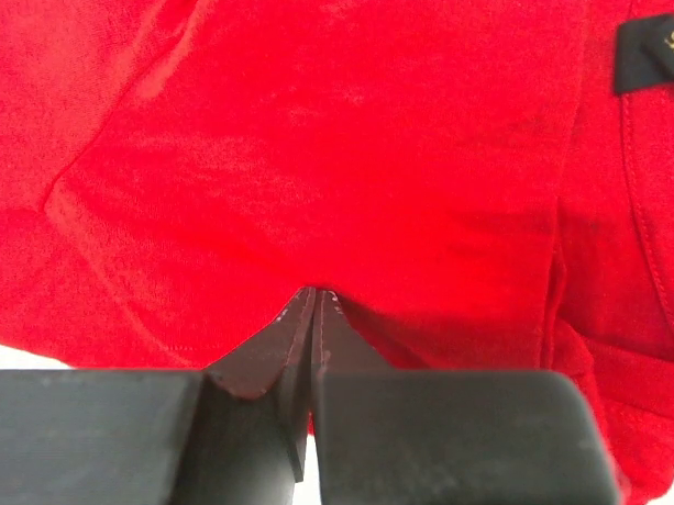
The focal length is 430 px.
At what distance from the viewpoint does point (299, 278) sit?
136mm

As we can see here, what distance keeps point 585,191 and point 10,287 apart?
0.216m

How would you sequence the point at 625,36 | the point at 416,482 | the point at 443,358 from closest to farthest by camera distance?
1. the point at 416,482
2. the point at 625,36
3. the point at 443,358

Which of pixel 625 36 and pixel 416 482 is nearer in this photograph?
pixel 416 482

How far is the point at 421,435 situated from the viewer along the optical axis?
3.2 cm

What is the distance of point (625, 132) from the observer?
0.108 metres

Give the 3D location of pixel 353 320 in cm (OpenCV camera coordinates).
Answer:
(0.5, 2.1, 13.4)

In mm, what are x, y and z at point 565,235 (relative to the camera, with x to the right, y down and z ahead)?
(63, -5, 118)

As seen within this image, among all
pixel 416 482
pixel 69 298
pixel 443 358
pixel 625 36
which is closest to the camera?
pixel 416 482

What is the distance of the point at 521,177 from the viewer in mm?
116

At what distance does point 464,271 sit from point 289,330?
5.4 centimetres

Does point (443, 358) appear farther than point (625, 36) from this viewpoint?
Yes

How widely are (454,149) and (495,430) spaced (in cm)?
9.8

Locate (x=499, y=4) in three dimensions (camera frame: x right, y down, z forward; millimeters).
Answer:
(42, -64, 110)

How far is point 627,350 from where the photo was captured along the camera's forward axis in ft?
0.384

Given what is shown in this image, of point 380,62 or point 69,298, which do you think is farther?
point 69,298

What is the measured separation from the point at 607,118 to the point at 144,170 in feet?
0.460

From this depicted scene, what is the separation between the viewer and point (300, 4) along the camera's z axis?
0.396 ft

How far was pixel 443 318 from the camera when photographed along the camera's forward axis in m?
0.127

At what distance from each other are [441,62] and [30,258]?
6.89 inches

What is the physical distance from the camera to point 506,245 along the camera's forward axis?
0.398ft

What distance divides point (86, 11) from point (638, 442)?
219mm

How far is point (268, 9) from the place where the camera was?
0.403 ft
